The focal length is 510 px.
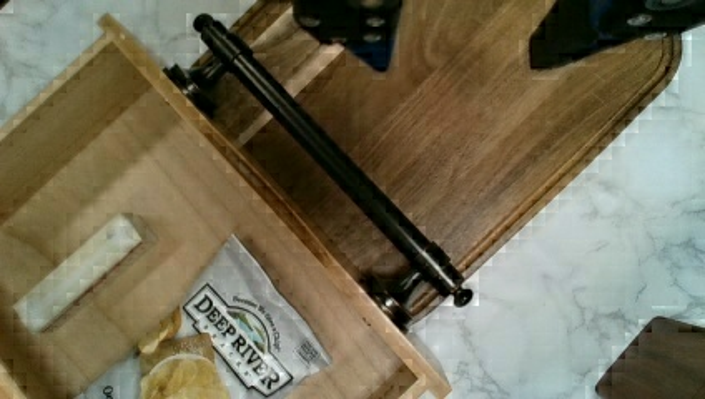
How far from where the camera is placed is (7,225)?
45.7 cm

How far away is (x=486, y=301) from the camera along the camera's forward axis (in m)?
0.444

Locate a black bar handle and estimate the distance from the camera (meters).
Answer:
[333,167], 0.388 meters

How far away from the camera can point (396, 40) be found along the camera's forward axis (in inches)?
18.40

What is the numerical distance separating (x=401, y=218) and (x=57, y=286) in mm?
276

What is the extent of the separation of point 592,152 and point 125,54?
1.261 ft

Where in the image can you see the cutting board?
[481,142]

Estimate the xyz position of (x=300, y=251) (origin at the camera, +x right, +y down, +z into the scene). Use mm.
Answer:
(-52, 50, 441)

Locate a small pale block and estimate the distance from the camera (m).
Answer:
(78, 270), 0.410 m

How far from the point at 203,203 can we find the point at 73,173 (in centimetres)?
12.1

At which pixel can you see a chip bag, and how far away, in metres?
(228,338), 0.404 metres

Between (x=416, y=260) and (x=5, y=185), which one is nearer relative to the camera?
(x=416, y=260)

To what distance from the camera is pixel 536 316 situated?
1.441ft

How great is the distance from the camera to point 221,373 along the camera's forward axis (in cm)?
39.9

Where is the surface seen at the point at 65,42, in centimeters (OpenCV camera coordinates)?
(-28.3, -14.6, 49.4)

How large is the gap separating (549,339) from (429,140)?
0.199 metres

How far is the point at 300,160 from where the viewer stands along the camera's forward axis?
46.1 centimetres

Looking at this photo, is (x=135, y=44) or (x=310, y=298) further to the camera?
(x=310, y=298)

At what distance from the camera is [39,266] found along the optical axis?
0.451 metres

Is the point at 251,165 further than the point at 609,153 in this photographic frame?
No

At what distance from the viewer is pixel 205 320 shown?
40.7 cm
